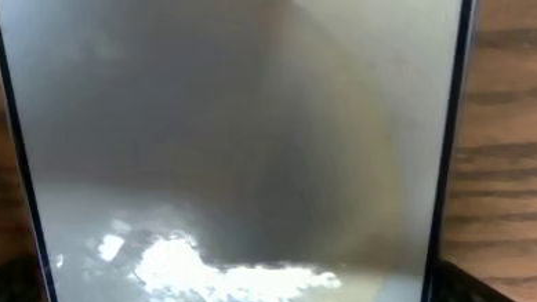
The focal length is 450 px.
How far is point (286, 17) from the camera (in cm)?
7.4
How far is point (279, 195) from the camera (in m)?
0.085
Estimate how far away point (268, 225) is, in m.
0.087
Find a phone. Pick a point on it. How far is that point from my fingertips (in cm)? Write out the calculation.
Where the fingertips would meet: at (210, 286), depth ≈ 9.5 cm
Phone: at (231, 14), depth ≈ 7.4 cm
Ahead = object depth - fingertip depth = 7.4 - 9.5 = -2.1 cm
Right of the fingertips ≈ 0.4 cm
Down from the fingertips ≈ -5.2 cm
Total distance = sqrt(ahead^2 + right^2 + down^2) = sqrt((-2.1)^2 + 0.4^2 + (-5.2)^2) = 5.6 cm
